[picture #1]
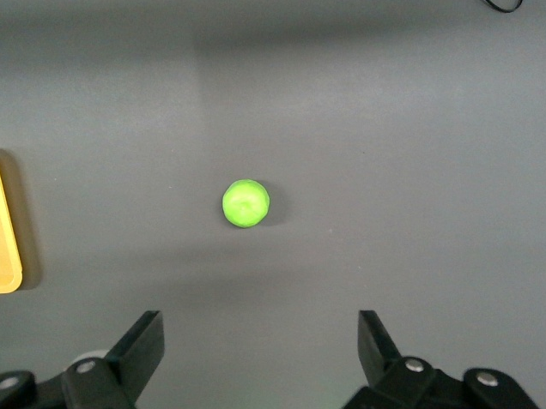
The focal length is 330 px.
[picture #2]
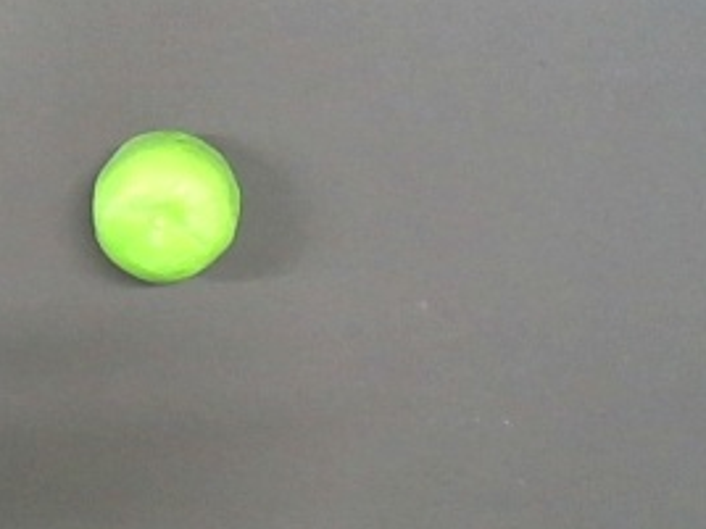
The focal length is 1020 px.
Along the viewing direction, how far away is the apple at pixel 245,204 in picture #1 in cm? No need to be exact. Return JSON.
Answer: {"value_cm": 52}
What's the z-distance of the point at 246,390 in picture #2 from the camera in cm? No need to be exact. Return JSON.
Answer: {"value_cm": 59}
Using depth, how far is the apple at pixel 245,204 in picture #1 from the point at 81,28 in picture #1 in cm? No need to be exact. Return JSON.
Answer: {"value_cm": 40}
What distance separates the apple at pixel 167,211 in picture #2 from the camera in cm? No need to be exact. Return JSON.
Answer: {"value_cm": 49}
